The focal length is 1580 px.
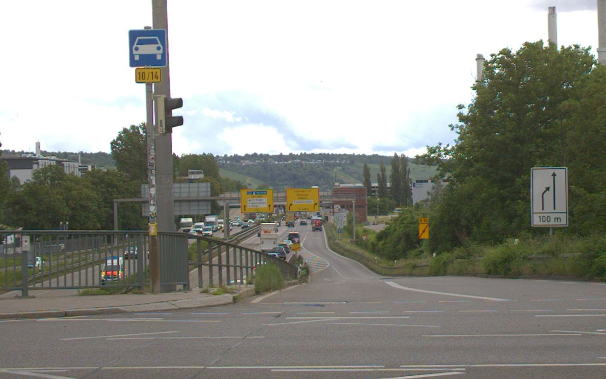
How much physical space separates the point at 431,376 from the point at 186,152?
55.2 feet

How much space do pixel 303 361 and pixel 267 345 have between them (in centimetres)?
175

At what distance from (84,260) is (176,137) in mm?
4042

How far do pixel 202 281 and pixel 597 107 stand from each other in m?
42.3

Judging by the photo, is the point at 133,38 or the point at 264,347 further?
the point at 133,38

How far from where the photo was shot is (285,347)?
14.2 m

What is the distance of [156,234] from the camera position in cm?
2536

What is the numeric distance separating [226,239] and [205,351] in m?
18.7

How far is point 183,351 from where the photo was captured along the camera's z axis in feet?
45.1

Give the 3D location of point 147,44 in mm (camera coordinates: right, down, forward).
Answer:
(-2472, -2271, 25022)

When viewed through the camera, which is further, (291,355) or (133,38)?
(133,38)

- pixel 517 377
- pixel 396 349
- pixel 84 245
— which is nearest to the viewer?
pixel 517 377

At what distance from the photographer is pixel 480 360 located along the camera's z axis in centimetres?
1245

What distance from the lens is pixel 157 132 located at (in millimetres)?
24838

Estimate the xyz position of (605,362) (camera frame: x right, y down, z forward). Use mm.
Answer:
(2339, 1327, 12202)

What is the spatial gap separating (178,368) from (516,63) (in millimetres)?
68102

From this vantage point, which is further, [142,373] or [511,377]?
[142,373]

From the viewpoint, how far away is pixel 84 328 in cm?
1791

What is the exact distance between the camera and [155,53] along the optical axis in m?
25.0

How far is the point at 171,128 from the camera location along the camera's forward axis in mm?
27751

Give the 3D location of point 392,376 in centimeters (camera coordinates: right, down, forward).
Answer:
(64, 133, 1134)

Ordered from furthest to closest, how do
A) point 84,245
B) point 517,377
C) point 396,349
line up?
1. point 84,245
2. point 396,349
3. point 517,377

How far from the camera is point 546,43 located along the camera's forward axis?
258ft
